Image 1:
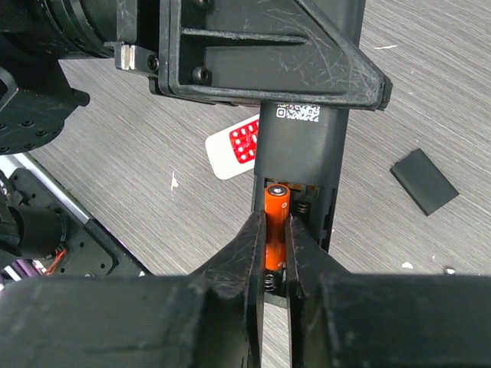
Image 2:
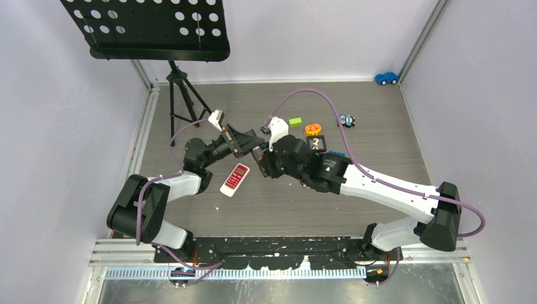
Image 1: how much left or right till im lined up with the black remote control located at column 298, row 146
right by 0.9 centimeters
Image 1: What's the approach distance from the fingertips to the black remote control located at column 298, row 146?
1.9 centimeters
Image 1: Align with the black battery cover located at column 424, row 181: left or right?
right
